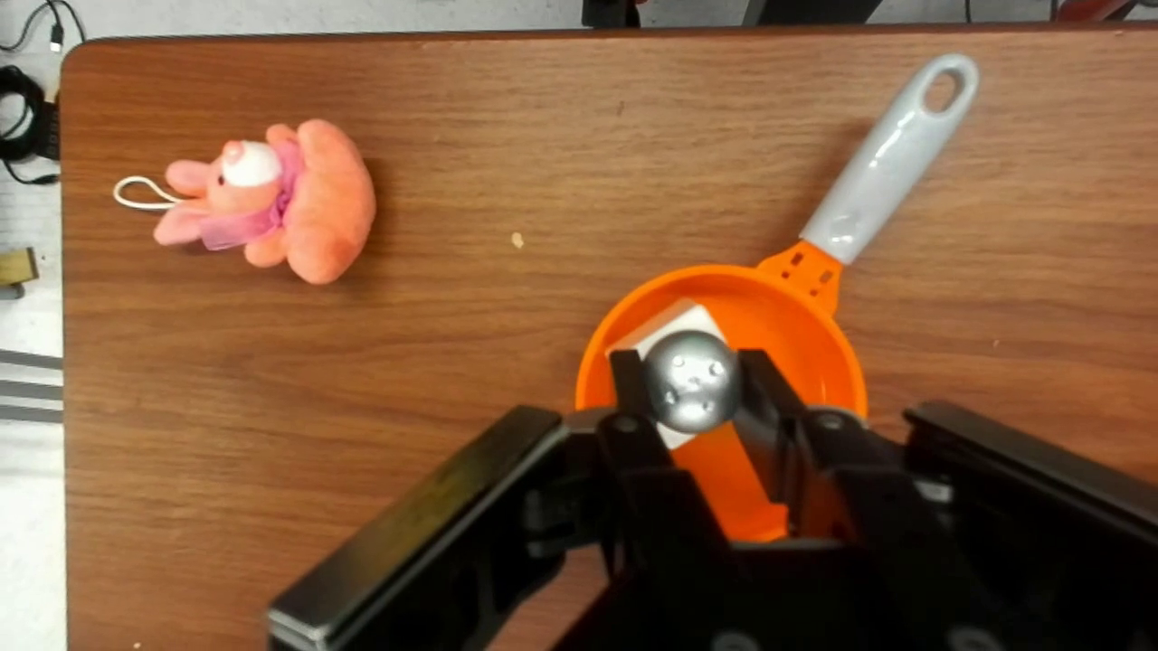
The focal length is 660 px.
[request] Would a person carrying the pink plush over to the handle have to move it toward the right or the left side of the photo?
[reply] Right.
[request] Would the gripper, opening to 3cm, be wide enough for the handle? Answer yes or no.
[reply] Yes.
